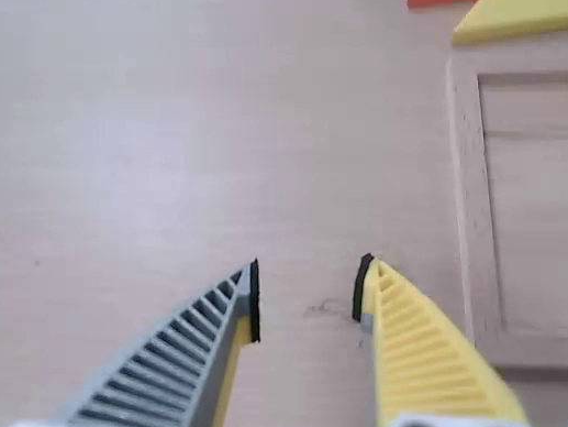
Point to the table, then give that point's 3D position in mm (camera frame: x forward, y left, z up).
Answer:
(107, 109), at (215, 76, 45)

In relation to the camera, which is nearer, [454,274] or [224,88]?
[454,274]

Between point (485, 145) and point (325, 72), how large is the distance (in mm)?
71

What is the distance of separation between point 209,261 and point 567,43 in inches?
6.75

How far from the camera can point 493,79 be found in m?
0.201

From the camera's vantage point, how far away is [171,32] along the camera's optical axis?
226mm

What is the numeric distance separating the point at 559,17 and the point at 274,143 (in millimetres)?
128

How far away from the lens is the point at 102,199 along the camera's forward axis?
0.659ft

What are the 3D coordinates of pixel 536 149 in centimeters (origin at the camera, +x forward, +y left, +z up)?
(19.2, -9.7, 2.5)

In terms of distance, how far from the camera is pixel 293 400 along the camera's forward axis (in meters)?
0.169

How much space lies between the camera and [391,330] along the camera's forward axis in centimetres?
10.7

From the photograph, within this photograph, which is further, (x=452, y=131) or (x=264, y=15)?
(x=264, y=15)

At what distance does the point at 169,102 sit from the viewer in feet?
0.701

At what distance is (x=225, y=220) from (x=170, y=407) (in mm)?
114

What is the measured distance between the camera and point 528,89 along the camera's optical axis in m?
0.200

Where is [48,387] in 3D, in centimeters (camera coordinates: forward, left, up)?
(17.8, 8.3, -6.1)

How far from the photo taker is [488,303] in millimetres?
173
